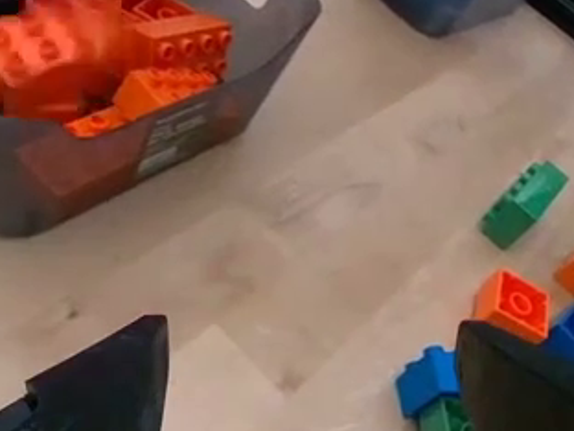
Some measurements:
Operator: Can the camera see the loose blocks right now? Write 1 for yes and 0 for no.
Robot: 1
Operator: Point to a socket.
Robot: I don't see a socket.
